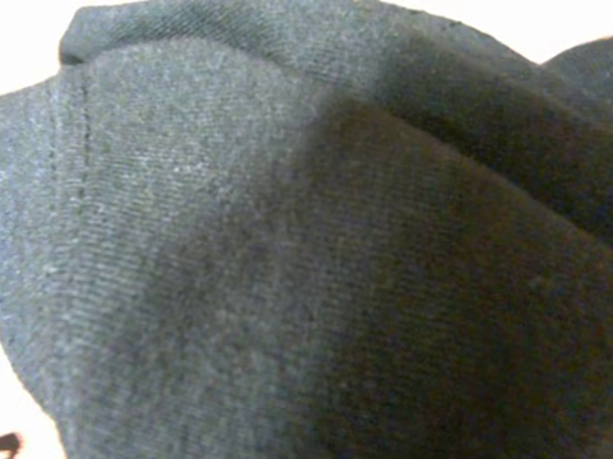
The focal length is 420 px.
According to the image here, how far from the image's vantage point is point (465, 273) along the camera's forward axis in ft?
0.203

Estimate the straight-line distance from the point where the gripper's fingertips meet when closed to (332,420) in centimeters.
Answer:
4.2

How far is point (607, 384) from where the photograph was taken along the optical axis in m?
0.061

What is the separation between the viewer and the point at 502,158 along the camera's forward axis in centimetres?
7.6

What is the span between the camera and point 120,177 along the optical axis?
69mm

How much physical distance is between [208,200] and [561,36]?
26.0 cm

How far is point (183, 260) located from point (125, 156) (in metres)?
0.023

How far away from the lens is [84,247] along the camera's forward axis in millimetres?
65

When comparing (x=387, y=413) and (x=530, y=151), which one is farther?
(x=530, y=151)

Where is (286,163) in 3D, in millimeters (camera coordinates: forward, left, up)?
(66, 3, 10)

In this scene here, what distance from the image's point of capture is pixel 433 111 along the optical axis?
0.076 m

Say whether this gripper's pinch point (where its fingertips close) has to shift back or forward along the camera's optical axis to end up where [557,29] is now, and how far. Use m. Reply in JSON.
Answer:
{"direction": "forward", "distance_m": 0.145}

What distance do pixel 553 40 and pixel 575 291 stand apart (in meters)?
0.236

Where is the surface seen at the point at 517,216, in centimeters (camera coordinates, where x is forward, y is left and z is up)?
(6.5, -3.3, 0.2)

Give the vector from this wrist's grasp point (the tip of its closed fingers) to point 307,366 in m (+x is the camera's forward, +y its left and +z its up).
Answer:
(-0.038, -0.003, 0.016)

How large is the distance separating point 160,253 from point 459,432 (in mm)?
50

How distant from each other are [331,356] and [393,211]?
2.3 cm

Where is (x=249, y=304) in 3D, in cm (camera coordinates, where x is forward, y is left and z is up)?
(6.0, 0.8, -1.1)

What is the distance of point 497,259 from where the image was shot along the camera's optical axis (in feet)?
0.207

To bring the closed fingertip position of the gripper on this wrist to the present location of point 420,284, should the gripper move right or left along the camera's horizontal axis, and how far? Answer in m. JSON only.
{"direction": "right", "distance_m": 0.019}

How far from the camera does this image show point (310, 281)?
0.061 m

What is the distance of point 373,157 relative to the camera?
0.218ft
